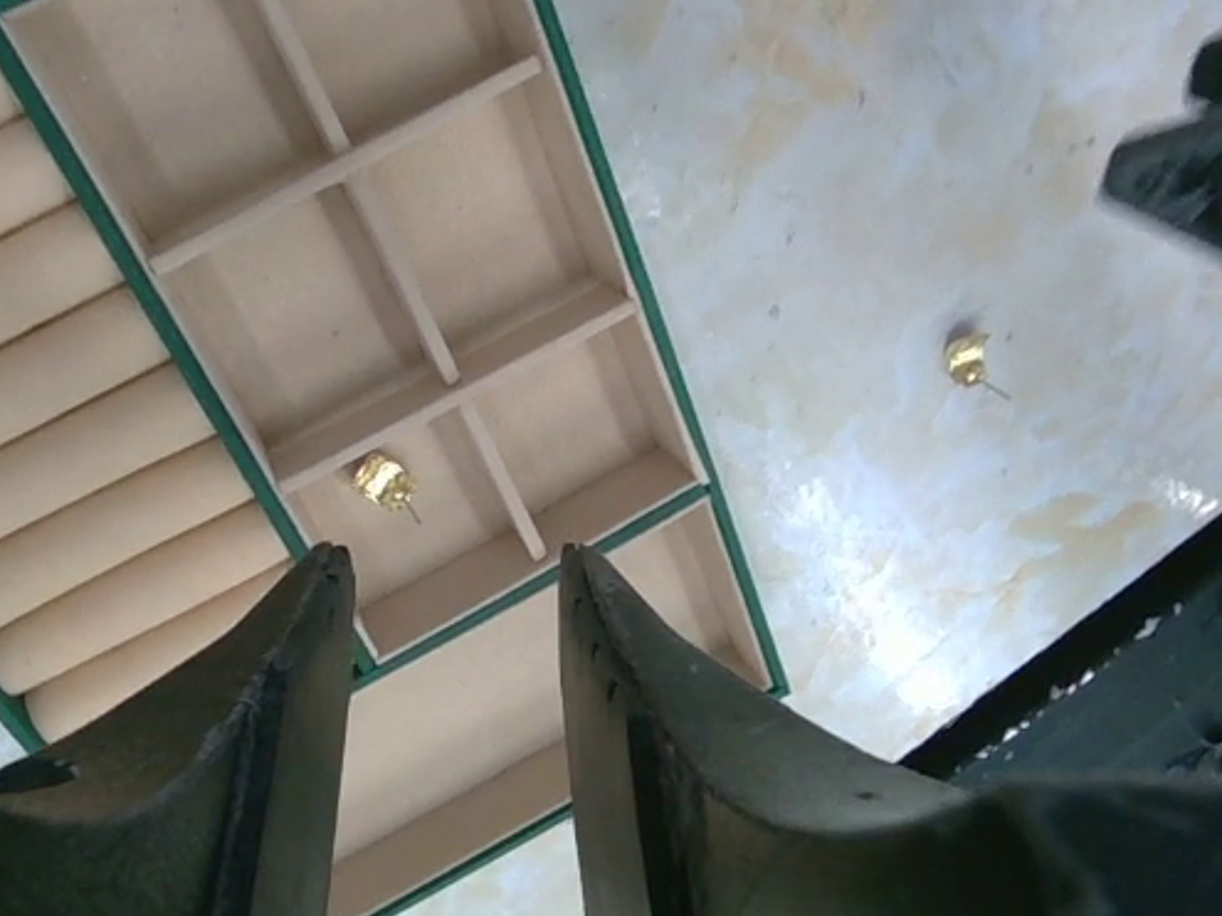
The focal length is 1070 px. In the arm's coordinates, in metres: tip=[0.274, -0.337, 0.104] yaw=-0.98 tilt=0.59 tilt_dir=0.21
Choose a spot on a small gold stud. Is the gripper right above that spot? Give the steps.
Small gold stud: pixel (383, 480)
Spot straight below the gripper: (366, 412)
Gap right in the image ≈ 0.004 m
Gap up in the image ≈ -0.019 m
Image right, in the arm's axes = (cos(yaw), sin(yaw)) = (cos(-0.98), sin(-0.98)) = (0.557, -0.830)
Image up, in the arm's axes = (-sin(yaw), cos(yaw)) = (0.830, 0.557)
Move = gap right * image right + gap up * image up = 0.004 * (0.557, -0.830) + (-0.019) * (0.830, 0.557) = (-0.014, -0.014) m
New position = tip + move = (0.274, -0.337) + (-0.014, -0.014) = (0.260, -0.351) m
Length of the move = sqrt((-0.014)^2 + (-0.014)^2) = 0.01980 m
Lined up (within 0.02 m)? 0.01980 < 0.02, so yes
